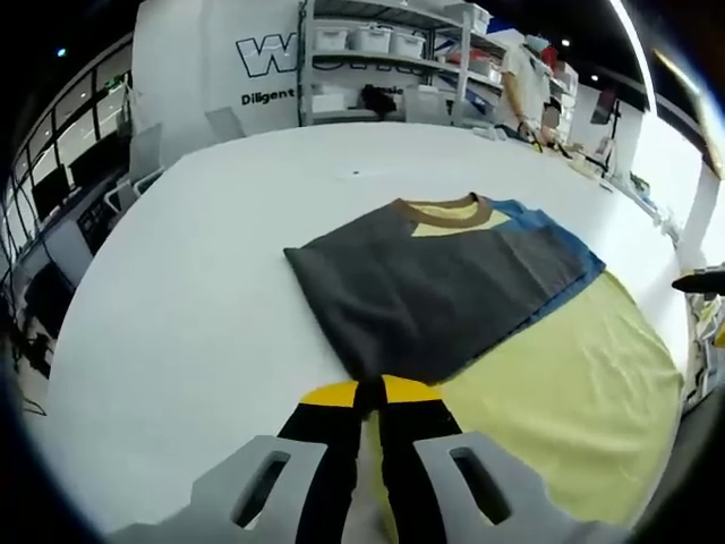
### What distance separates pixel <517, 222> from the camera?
About 25.5 centimetres.

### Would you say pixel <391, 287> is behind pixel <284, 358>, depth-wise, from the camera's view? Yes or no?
Yes.

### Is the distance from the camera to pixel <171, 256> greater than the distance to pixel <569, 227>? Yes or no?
No.

